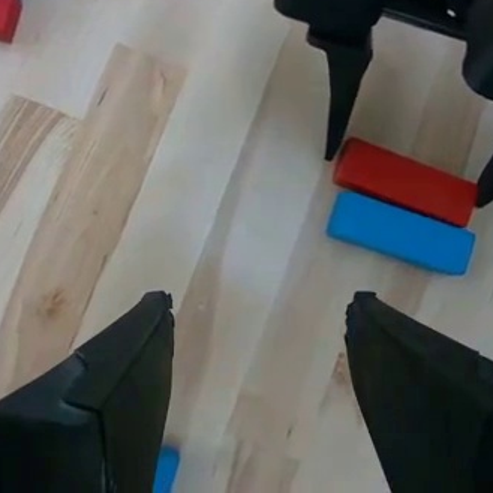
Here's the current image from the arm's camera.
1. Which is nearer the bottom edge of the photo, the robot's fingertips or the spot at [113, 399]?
the spot at [113, 399]
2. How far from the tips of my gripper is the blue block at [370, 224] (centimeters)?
16.5 cm
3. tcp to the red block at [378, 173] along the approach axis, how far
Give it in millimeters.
159 mm
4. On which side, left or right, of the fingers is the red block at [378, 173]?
right
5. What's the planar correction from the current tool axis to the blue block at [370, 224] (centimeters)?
7.1 cm to the right, 3.0 cm down
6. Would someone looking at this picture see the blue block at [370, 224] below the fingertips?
no
